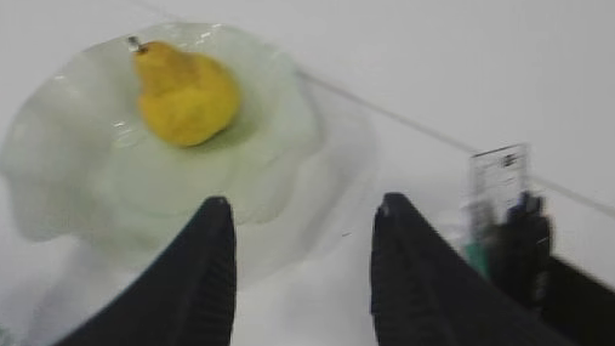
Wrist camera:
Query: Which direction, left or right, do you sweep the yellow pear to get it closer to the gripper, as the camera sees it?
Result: right
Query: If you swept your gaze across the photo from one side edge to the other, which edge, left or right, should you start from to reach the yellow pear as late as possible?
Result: right
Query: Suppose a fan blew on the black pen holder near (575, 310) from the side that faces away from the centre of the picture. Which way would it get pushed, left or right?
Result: left
